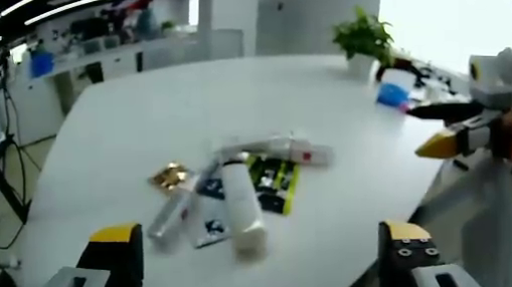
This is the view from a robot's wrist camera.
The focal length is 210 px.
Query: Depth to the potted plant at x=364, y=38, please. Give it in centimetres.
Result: 88.4 centimetres
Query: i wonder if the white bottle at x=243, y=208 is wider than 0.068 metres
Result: No
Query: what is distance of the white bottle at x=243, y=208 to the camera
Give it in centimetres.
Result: 24.2 centimetres
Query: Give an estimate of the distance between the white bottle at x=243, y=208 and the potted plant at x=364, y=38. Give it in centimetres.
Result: 102.4 centimetres
